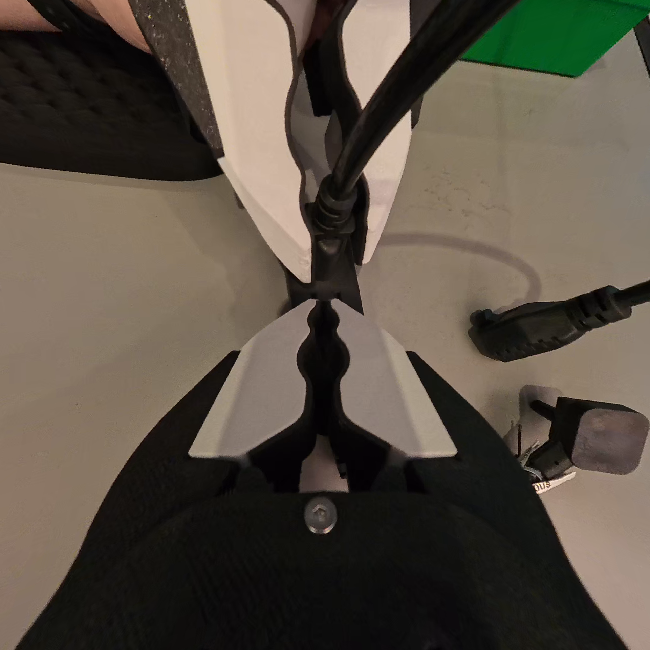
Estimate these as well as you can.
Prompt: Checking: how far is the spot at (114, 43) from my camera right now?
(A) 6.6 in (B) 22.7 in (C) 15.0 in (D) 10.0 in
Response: (A) 6.6 in

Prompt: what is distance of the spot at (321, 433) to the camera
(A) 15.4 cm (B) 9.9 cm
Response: (A) 15.4 cm

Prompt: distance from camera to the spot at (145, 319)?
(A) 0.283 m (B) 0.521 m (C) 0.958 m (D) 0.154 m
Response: (D) 0.154 m

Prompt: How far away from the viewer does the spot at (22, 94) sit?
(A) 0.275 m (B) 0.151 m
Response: (B) 0.151 m

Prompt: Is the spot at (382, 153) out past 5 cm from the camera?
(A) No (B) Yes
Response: (B) Yes

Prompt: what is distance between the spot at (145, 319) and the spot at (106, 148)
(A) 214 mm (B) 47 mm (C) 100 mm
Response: (C) 100 mm

